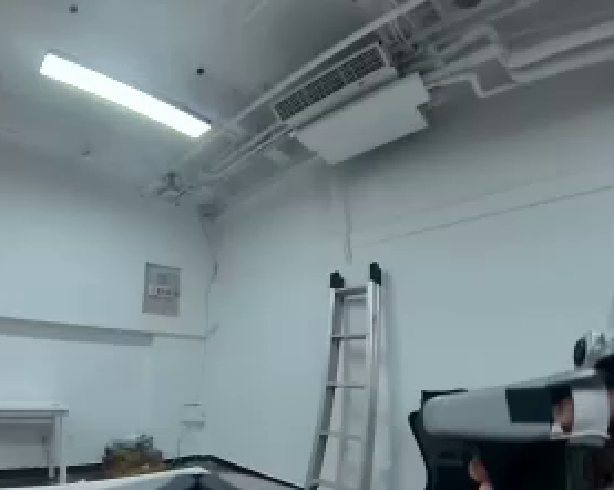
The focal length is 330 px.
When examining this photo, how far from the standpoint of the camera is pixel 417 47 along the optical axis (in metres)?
2.006

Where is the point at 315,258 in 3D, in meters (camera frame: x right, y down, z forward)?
(0.072, 0.103, 2.744)

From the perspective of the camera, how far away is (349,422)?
2.170m

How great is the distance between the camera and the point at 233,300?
3.122 m

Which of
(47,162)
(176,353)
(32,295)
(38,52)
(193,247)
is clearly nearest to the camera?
(38,52)

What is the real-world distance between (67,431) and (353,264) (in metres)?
2.618

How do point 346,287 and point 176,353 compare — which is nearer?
point 346,287

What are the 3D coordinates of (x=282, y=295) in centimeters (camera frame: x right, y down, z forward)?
(-19.4, 42.1, 282.1)

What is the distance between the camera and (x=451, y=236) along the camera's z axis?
7.266ft

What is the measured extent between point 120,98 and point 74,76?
28.8 centimetres

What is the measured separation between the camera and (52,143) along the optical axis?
6.933 ft

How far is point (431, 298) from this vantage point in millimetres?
2166

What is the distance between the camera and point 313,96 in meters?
2.088

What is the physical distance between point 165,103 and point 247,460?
9.235 ft

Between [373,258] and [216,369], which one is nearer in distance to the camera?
[373,258]

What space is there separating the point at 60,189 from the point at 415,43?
2.772 meters

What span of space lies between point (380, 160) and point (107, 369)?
2.768m

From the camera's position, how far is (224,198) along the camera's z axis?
3416 millimetres

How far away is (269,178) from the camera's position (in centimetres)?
315.6

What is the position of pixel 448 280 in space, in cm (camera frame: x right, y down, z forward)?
(88.2, 19.4, 214.4)

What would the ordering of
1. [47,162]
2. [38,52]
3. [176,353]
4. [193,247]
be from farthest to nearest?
[193,247], [176,353], [47,162], [38,52]

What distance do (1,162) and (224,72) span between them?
1889 mm

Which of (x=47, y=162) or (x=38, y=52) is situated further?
(x=47, y=162)
